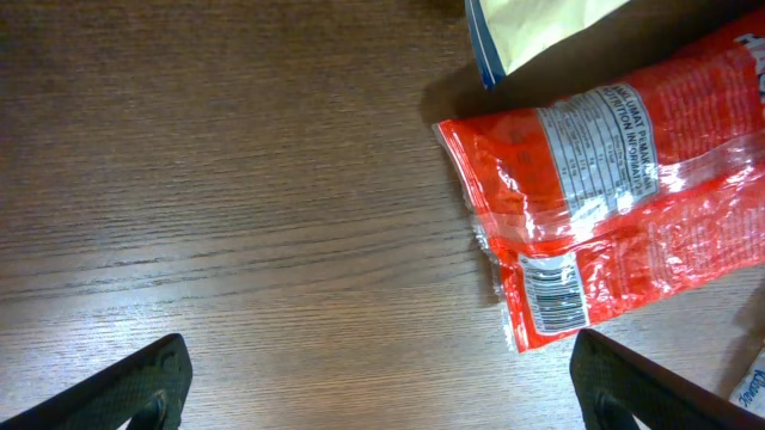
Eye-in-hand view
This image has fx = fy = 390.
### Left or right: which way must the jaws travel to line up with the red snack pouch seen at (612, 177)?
Pretty sure it's right.

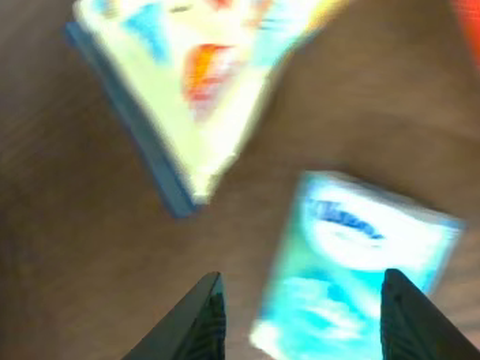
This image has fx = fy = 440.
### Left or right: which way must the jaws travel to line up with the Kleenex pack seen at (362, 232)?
Pretty sure it's right.

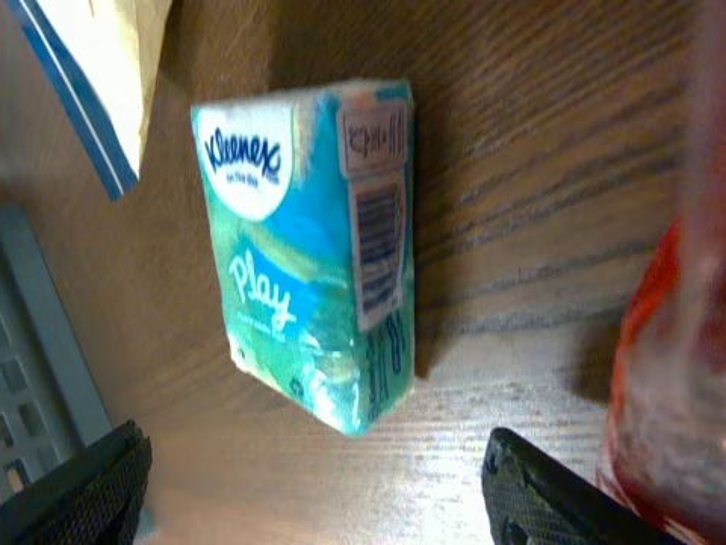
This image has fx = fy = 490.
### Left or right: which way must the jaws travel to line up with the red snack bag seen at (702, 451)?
Pretty sure it's right.

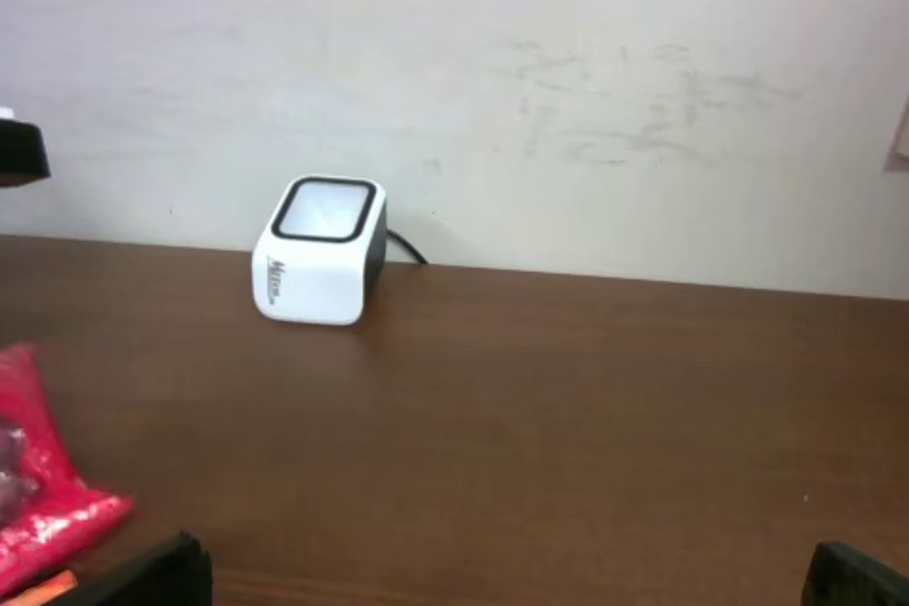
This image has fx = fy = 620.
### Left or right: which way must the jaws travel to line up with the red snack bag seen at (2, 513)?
Pretty sure it's left.

